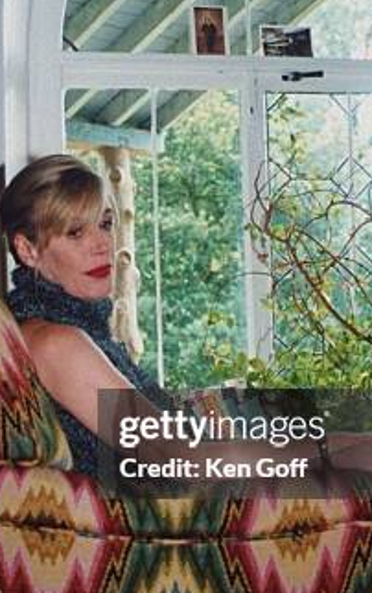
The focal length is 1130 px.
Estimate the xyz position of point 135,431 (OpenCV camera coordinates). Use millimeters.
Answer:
(-78, 210, 1769)

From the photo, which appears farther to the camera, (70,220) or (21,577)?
(70,220)

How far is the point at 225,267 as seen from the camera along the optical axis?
3310 mm

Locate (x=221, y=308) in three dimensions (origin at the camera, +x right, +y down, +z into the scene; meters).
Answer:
(0.10, 0.03, 3.29)

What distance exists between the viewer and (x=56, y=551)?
4.32 ft

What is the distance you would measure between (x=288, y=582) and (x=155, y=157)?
207cm

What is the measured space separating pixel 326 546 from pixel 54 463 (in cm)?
34

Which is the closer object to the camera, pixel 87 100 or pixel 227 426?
pixel 227 426

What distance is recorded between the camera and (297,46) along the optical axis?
334 cm

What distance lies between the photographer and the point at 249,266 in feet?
10.9

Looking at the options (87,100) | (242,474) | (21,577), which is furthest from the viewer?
(87,100)

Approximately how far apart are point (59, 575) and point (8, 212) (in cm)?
91

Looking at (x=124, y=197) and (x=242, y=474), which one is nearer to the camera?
(x=242, y=474)

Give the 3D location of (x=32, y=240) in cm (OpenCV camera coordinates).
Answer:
(-28, -10, 206)

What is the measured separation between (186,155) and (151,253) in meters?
0.30

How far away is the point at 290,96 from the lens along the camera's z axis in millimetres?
3347

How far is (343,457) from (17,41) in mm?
1868

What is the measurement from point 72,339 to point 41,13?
1.60 meters

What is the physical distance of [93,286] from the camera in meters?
2.06

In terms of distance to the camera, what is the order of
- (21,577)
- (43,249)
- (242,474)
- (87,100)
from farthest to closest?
1. (87,100)
2. (43,249)
3. (242,474)
4. (21,577)

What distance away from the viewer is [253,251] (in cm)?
332

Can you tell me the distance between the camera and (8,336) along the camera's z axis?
4.46 ft

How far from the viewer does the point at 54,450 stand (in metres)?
1.34
